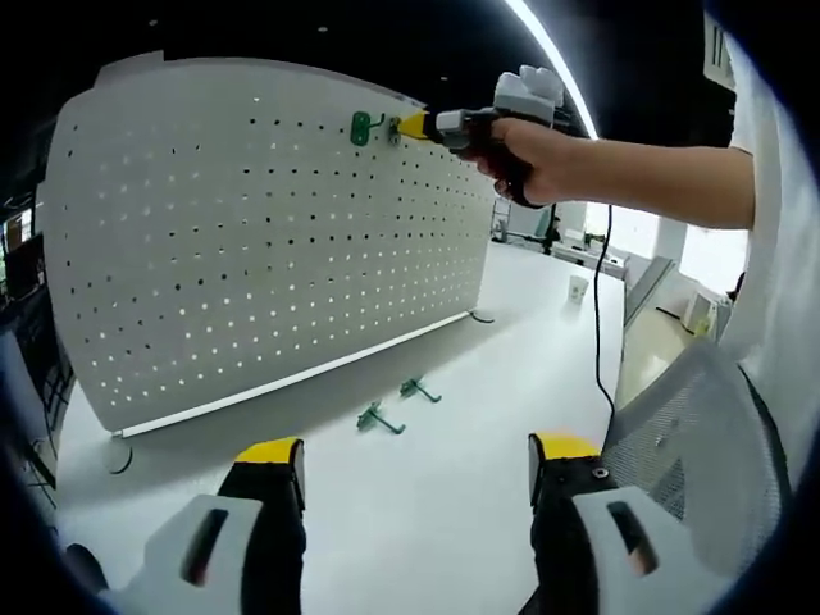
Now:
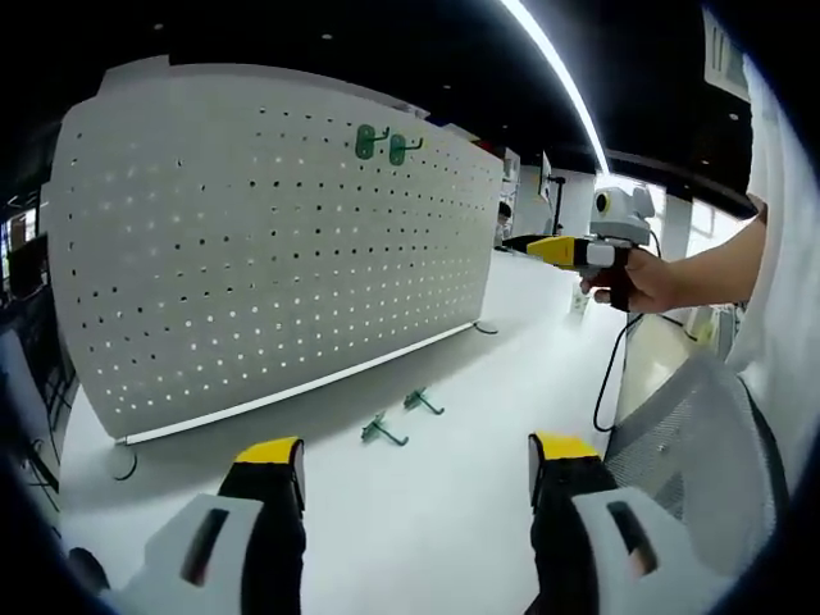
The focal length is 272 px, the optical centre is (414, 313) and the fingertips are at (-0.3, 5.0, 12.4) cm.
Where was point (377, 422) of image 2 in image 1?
[373, 409]
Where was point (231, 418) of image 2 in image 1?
[227, 408]
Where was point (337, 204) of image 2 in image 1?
[333, 190]
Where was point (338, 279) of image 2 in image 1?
[334, 266]
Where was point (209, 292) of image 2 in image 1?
[203, 279]
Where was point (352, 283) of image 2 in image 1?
[348, 270]
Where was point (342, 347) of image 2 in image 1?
[338, 335]
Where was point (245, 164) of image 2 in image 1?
[240, 151]
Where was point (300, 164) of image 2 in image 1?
[295, 150]
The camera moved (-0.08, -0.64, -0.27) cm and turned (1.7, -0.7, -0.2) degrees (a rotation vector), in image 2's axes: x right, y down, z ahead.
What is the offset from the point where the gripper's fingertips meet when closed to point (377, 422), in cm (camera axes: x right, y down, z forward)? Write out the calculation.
Match in image 1: (373, 409)
Lens distortion: small
Corrected for the turn = (373, 409) rotated by (-1.7, 0.7, 0.2) degrees = (376, 418)
Shift in y = 418 − 422 = -4 px, too small to triangulate
Estimated depth ≈ 28.8 cm
Right of the camera ≈ -4.2 cm
Down from the camera ≈ 12.3 cm
Offset = (right, down, depth) − fingertips = (-4.2, 12.3, 28.8) − (-0.3, 5.0, 12.4) = (-3.9, 7.3, 16.4) cm
Would the fingertips close on that exact spot? no
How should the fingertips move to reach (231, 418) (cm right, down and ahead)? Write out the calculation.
Match in image 1: (227, 408)
Lens distortion: too large to triangulate
Estimated depth ≈ 25.7 cm
Right of the camera ≈ -22.3 cm
Down from the camera ≈ 12.7 cm
Offset = (right, down, depth) − fingertips = (-22.3, 12.7, 25.7) − (-0.3, 5.0, 12.4) = (-22.0, 7.7, 13.3) cm
Would the fingertips close on that exact spot? no
